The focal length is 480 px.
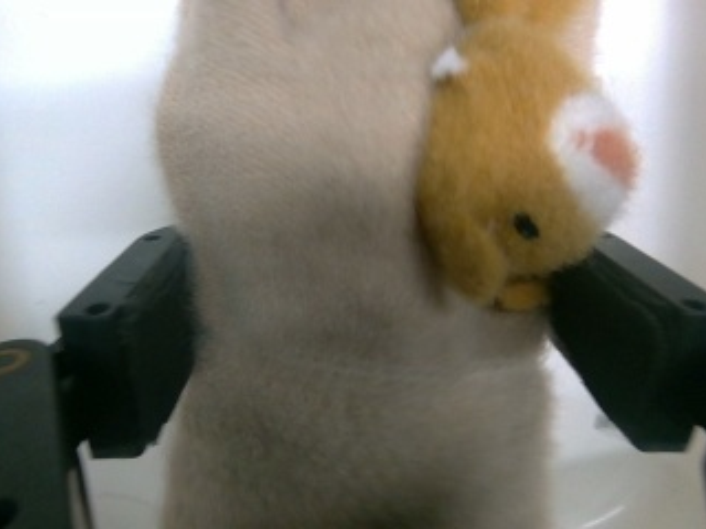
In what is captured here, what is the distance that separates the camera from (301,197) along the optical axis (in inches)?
3.16

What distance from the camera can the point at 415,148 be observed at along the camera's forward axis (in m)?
0.08

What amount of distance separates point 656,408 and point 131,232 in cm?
11.8

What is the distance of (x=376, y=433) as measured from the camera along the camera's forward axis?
83 mm

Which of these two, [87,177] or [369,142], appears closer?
[369,142]

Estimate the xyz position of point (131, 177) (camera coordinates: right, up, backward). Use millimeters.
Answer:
(-56, 22, -120)

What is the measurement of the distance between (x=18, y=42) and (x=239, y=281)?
8.5cm

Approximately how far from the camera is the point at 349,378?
3.30 inches

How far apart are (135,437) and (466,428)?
0.182ft

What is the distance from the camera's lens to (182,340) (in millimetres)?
85

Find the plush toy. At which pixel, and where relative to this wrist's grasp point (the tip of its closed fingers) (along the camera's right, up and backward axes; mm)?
(358, 274), offset (-1, -6, 25)

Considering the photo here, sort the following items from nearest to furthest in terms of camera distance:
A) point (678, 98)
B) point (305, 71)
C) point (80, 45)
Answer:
point (305, 71) < point (80, 45) < point (678, 98)

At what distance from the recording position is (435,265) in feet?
0.28

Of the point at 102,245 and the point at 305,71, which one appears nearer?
the point at 305,71

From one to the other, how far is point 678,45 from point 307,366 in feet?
0.48

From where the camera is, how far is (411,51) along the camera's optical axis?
0.08 m

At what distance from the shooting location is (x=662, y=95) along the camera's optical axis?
0.15 m

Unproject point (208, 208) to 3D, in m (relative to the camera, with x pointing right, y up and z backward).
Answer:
(-0.026, 0.010, -0.084)
